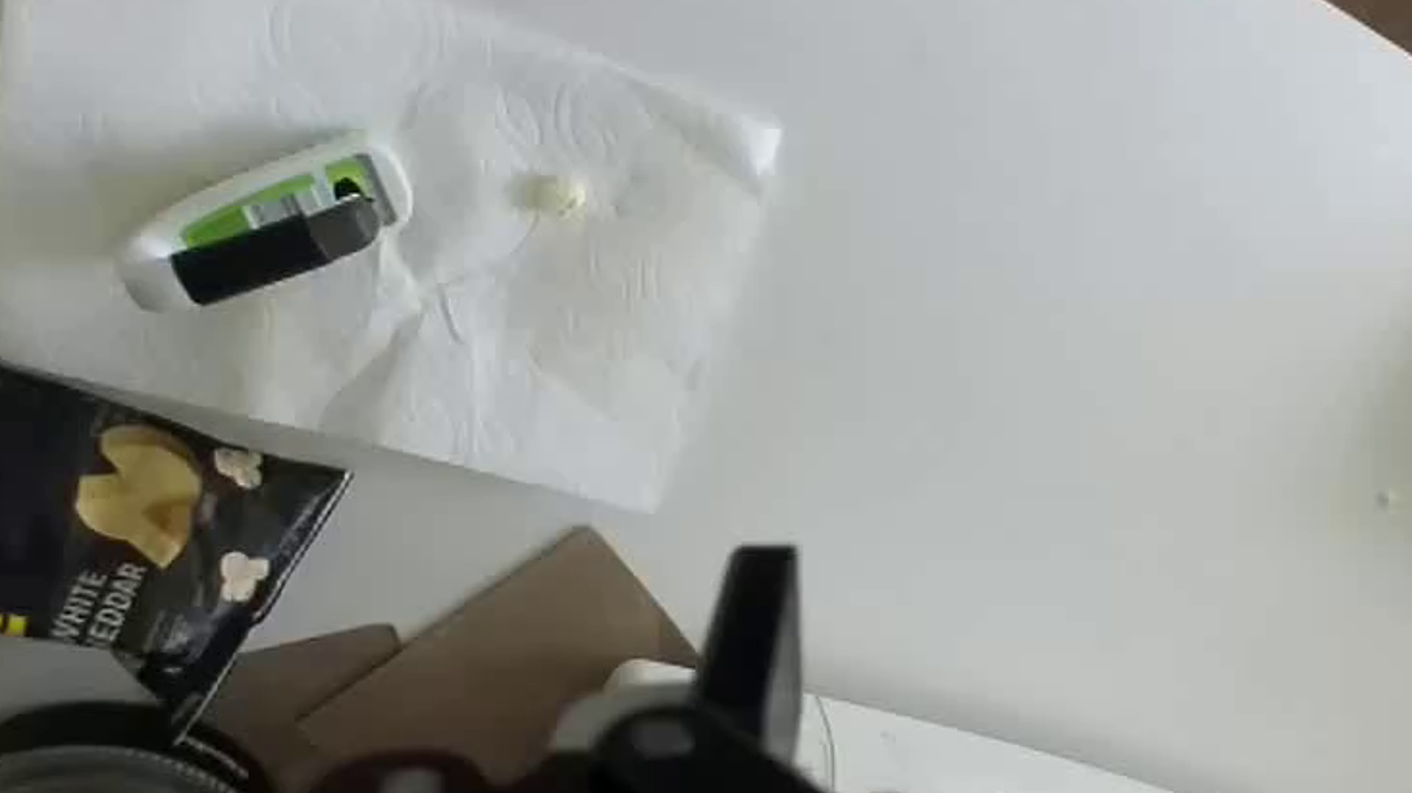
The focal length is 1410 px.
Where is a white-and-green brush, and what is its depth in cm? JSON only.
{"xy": [259, 226], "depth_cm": 50.6}
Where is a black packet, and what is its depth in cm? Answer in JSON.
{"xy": [31, 512], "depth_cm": 52.9}
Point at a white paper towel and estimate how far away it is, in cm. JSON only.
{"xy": [665, 320], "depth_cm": 60.9}
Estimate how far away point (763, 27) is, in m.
0.574
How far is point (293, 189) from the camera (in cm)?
51.5
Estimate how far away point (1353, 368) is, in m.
0.728
